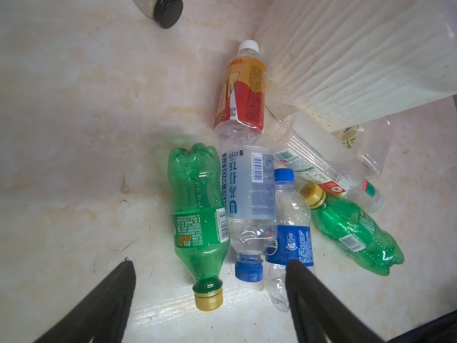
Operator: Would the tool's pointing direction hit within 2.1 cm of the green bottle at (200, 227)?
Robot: No.
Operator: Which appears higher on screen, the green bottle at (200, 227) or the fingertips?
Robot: The green bottle at (200, 227).
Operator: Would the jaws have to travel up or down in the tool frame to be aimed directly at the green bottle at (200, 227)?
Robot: Down.
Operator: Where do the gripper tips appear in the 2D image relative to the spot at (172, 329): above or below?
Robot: Above.
